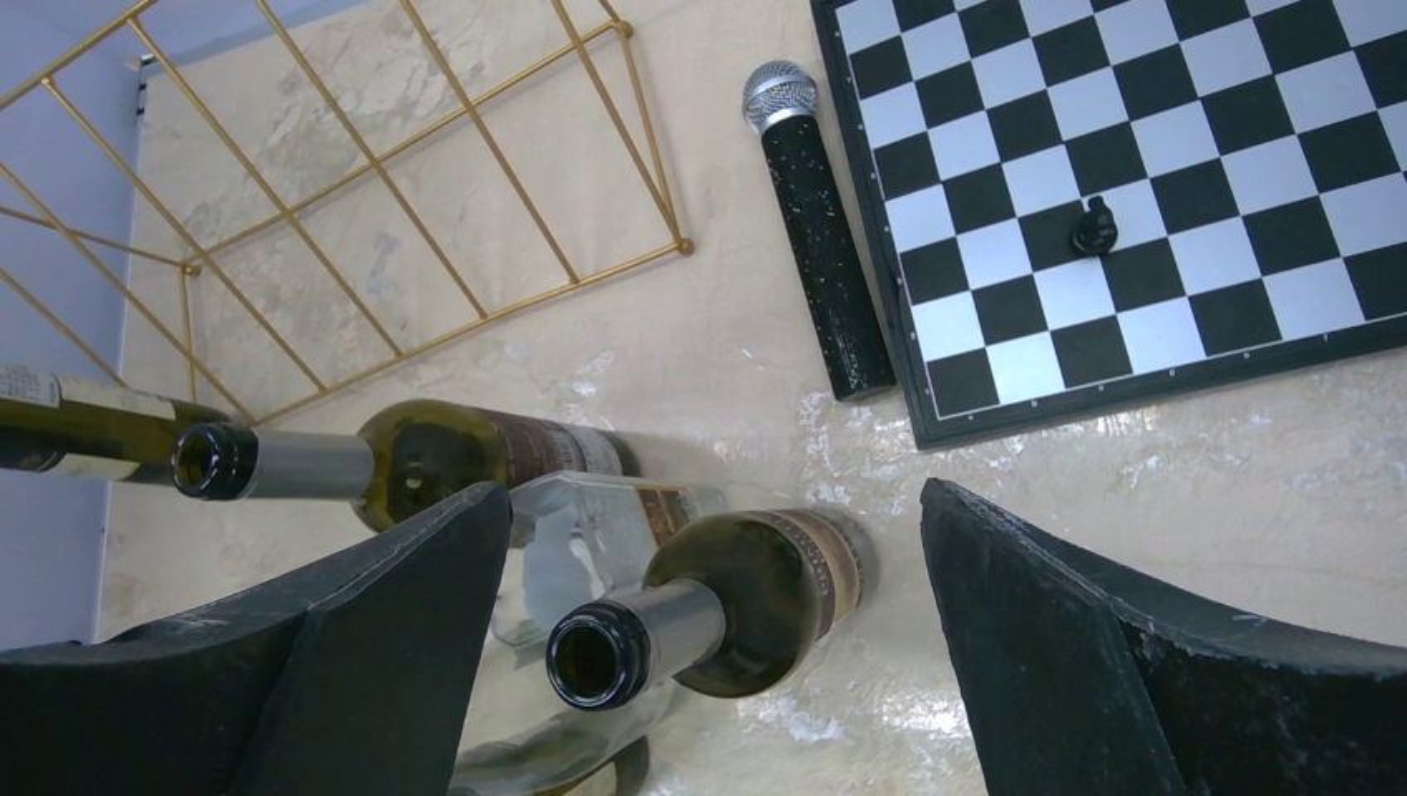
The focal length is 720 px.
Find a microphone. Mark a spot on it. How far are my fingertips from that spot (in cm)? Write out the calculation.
Where the fingertips would meet: at (708, 535), depth: about 14.8 cm
Microphone: at (778, 92), depth: about 46.0 cm
Ahead = object depth - fingertip depth = 46.0 - 14.8 = 31.2 cm
Right of the fingertips: about 4.1 cm
Down from the fingertips: about -22.9 cm
Distance = sqrt(ahead^2 + right^2 + down^2) = sqrt(31.2^2 + 4.1^2 + (-22.9)^2) = 38.9 cm
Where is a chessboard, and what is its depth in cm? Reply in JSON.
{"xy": [1208, 111], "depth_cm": 39.5}
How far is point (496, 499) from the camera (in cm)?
14.1
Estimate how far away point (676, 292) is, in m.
0.521
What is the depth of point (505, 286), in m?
0.577
